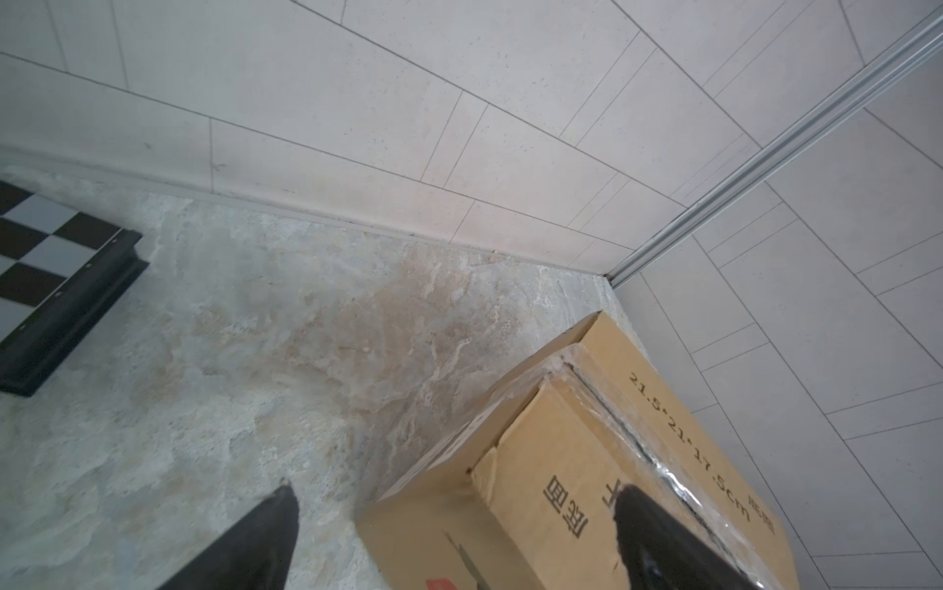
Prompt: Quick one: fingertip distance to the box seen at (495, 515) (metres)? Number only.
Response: 0.052

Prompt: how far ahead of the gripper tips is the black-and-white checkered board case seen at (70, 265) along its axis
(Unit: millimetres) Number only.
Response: 172

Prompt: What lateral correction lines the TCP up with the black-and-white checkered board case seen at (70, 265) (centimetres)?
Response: 28.1 left

